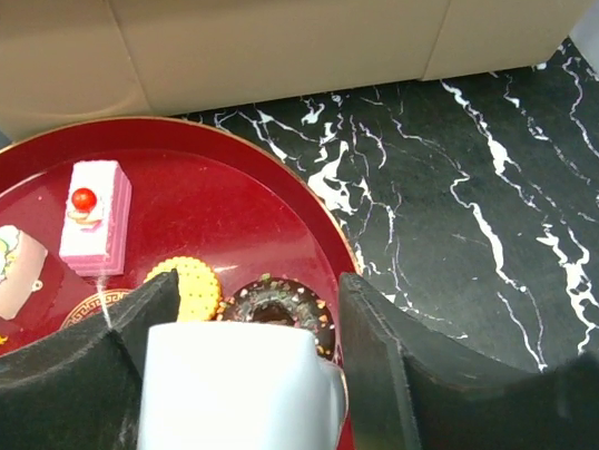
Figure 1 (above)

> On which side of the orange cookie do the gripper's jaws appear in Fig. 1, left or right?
Right.
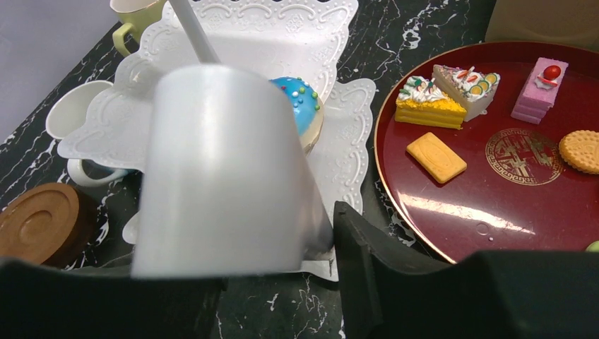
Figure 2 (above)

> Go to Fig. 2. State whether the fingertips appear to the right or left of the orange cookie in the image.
Left.
